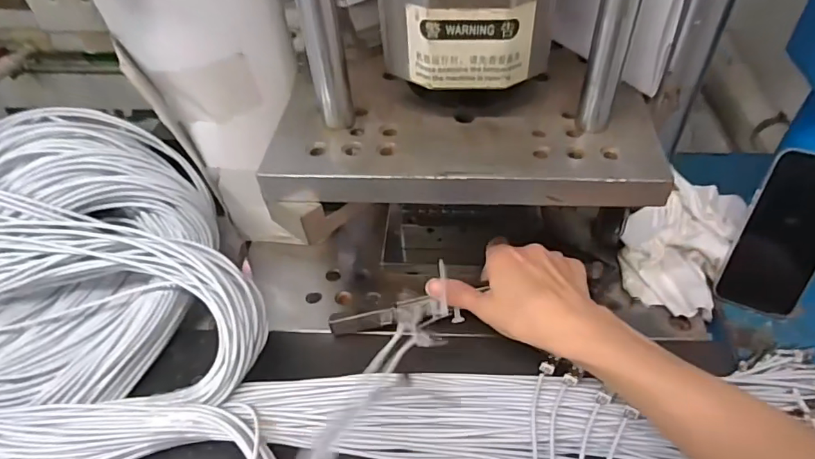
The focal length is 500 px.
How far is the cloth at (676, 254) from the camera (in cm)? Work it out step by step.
Opposite edges: (716, 186), (670, 314)
True span ~ 13.7 cm
Span in pixels = sqrt((716 - 670)**2 + (314 - 186)**2) = 136 px
Depth = focal length * true span / span in pixels = 500 * 13.7 / 136 = 50.4 cm
